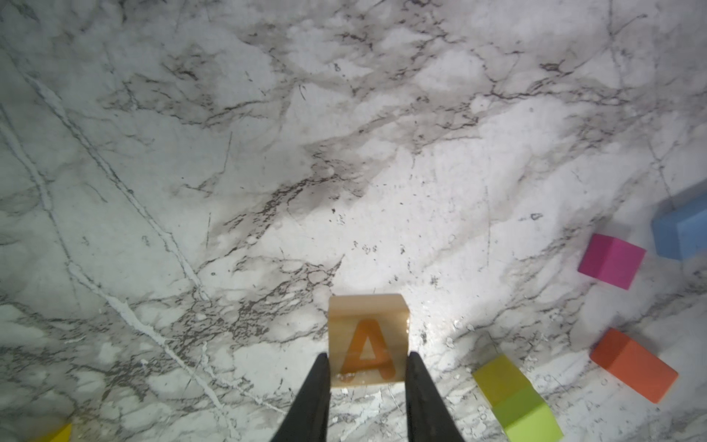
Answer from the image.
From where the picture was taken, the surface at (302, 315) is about seven inches away.
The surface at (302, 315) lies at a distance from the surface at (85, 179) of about six inches.
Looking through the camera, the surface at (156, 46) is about five inches away.
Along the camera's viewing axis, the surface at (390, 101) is six inches out.
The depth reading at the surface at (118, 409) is seven inches.
